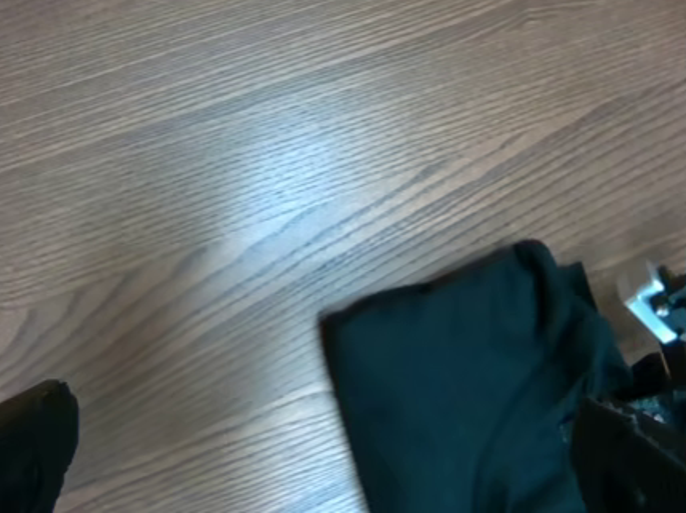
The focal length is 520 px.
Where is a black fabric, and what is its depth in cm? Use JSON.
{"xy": [470, 355], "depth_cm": 39.1}
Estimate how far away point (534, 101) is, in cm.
41.3
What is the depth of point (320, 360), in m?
0.37
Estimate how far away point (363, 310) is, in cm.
37.4
